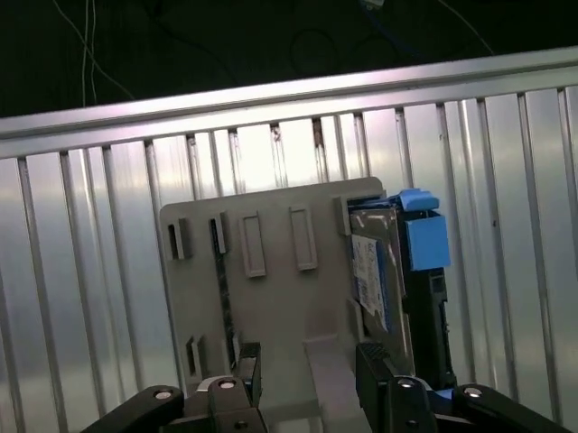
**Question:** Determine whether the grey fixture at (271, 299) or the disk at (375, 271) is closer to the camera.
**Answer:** The disk.

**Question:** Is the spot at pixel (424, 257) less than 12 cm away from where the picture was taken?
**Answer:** No.

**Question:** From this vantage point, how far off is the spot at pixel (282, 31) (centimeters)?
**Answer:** 116.0 cm.

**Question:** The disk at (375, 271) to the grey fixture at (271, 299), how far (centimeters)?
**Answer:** 12.6 cm.

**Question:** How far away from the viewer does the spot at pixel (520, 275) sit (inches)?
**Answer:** 13.6 in.

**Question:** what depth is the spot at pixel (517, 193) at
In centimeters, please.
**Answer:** 34.5 cm.

